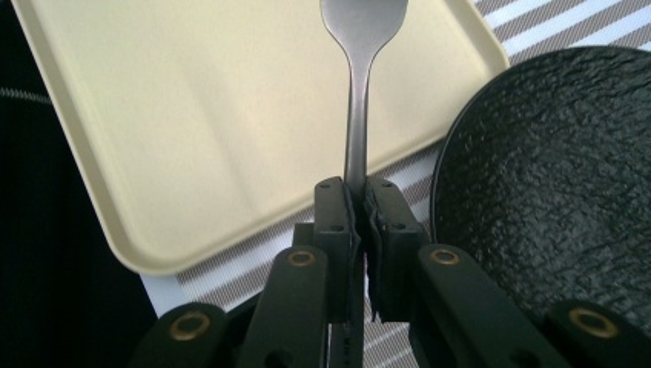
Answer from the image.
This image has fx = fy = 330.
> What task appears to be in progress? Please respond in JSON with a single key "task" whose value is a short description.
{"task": "handling a metal utensil with a gripper near a tray and a plate, possibly picking it up or placing it"}
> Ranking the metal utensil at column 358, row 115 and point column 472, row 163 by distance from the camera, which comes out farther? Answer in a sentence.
Point column 472, row 163 is deeper.
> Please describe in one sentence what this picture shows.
A dark gripper holds a silver metal utensil upright in view above a striped surface, with a cream-coloured tray on the left and a round, black, textured plate on the right.
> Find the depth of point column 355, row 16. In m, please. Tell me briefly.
Around 0.095 m.
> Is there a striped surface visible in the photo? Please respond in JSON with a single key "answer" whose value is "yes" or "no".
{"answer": "yes"}
